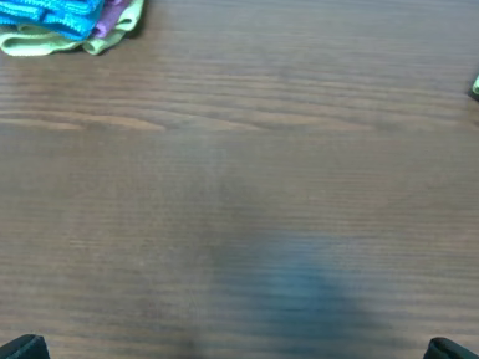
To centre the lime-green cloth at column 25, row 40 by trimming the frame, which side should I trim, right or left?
right
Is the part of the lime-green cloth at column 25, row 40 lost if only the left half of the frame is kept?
no
